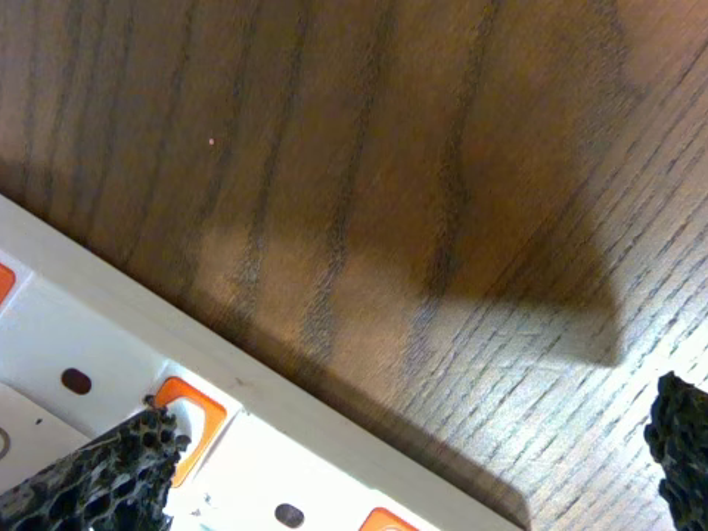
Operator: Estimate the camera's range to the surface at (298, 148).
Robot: Looking through the camera, the surface at (298, 148) is about 4.2 in away.
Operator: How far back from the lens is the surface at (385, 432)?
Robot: The camera is separated from the surface at (385, 432) by 4.8 in.
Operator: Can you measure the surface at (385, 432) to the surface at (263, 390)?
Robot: The straight-line distance between the surface at (385, 432) and the surface at (263, 390) is 1.3 in.
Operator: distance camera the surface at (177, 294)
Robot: The surface at (177, 294) is at a depth of 4.9 in.
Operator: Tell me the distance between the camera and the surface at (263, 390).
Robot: The camera's distance to the surface at (263, 390) comes out to 4.5 in.
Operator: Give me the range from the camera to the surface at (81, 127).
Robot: In this image, the depth of the surface at (81, 127) is roughly 4.6 in.
